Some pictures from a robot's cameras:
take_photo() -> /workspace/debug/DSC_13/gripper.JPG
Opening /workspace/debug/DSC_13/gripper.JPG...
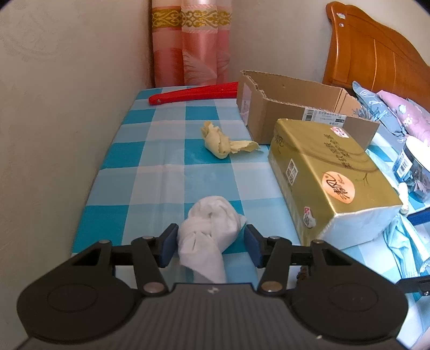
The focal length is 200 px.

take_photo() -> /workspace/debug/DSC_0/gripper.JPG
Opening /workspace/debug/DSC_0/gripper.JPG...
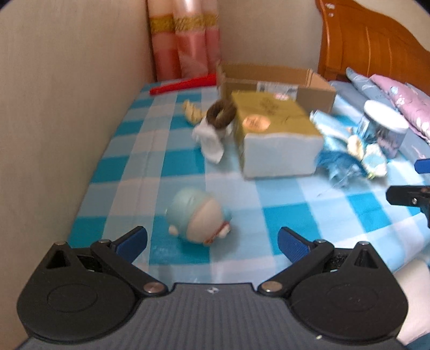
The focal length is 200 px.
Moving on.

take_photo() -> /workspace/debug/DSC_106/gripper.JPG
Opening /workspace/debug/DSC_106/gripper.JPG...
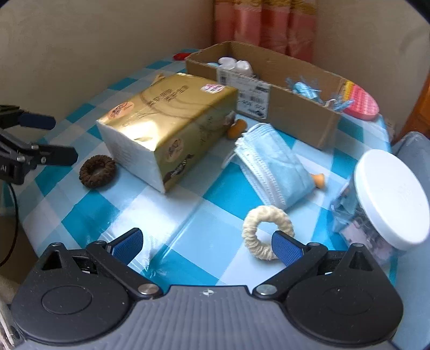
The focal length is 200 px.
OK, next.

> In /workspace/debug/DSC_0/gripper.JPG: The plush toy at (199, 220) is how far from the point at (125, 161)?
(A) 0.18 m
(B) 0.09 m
(A)
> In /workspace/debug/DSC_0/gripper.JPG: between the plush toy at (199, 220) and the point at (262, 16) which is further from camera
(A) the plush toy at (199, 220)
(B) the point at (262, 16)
(B)
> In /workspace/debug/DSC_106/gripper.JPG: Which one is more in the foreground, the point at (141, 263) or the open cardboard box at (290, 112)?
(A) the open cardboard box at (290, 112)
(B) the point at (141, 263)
(B)
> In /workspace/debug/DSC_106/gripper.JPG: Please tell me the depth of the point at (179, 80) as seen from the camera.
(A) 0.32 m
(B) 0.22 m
(B)
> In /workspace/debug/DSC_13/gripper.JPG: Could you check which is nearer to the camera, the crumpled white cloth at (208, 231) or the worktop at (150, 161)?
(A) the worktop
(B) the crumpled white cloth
(B)
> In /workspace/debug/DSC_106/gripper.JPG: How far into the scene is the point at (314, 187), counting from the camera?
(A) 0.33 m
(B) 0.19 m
(B)
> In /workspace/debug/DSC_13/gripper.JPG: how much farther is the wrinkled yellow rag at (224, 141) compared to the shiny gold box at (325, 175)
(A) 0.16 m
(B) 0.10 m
(B)
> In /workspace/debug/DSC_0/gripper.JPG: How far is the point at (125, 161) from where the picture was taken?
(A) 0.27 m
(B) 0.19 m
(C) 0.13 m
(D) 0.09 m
(A)
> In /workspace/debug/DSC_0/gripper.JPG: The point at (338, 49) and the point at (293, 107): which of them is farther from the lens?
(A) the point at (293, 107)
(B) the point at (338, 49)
(B)
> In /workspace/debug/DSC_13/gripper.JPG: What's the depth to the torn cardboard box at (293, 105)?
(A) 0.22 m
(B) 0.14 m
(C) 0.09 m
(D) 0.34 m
(A)
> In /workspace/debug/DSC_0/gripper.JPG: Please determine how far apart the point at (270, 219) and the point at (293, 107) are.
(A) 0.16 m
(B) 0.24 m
(A)
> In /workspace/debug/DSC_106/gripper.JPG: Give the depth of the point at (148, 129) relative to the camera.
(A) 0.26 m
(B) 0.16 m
(B)
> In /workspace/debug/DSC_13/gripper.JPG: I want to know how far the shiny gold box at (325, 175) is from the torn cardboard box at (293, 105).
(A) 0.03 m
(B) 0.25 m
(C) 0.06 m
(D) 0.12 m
(D)
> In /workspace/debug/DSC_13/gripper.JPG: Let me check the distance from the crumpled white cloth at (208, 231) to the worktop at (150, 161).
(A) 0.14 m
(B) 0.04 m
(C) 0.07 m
(A)
